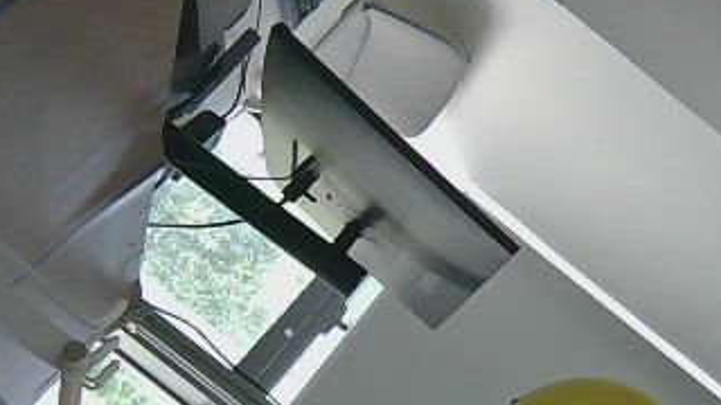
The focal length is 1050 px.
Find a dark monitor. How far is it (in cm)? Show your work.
Position in the image: (379, 196)
Endpoints: (261, 89), (474, 287)
Span in the image = √((474 − 261)² + (287 − 89)²) = 291 px
Physical span ≈ 31.1 cm
Depth = focal length × physical span / span in the image = 1050 × 31.1 / 291 = 112.2 cm
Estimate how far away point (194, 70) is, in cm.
119.0
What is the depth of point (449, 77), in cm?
249.3
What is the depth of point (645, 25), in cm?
231.2
